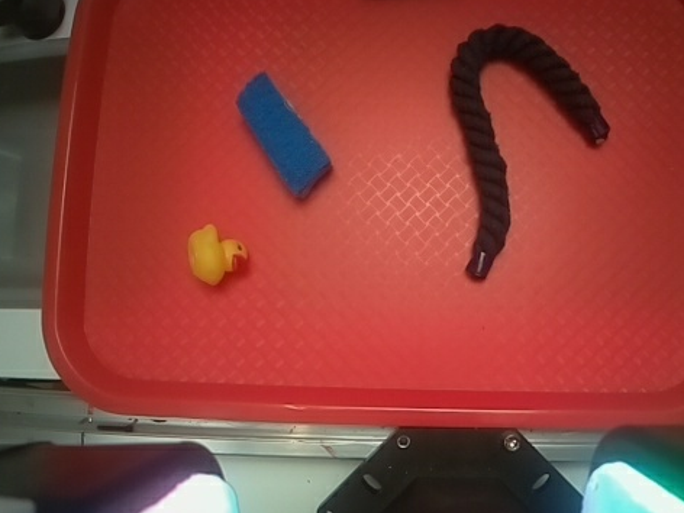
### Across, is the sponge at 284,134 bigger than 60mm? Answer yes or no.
no

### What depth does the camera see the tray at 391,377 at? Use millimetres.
282

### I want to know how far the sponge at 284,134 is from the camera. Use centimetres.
26.9

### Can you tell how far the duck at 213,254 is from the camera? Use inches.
10.3

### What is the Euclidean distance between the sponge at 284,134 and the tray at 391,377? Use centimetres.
15.3

